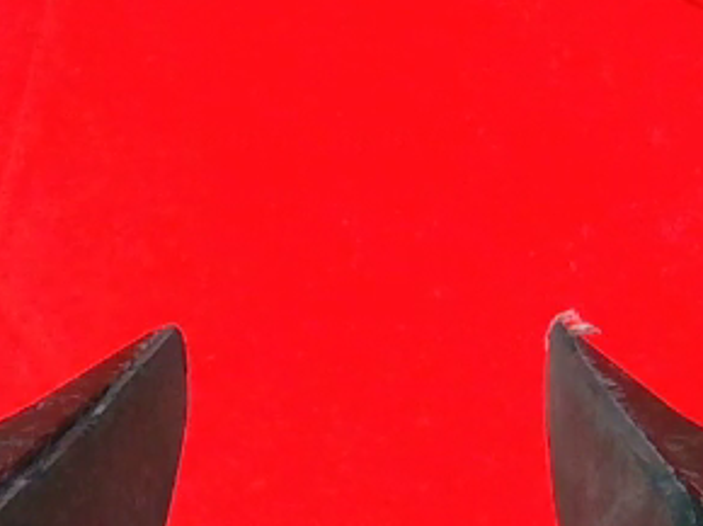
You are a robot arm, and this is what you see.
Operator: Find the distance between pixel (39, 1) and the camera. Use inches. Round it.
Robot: 12
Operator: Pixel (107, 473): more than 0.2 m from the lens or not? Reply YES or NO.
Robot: NO.
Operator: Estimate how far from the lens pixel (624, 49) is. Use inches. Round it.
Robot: 9
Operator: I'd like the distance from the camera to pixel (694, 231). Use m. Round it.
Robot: 0.23
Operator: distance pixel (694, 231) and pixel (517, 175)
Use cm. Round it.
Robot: 5
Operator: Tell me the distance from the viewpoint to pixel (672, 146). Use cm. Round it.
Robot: 23
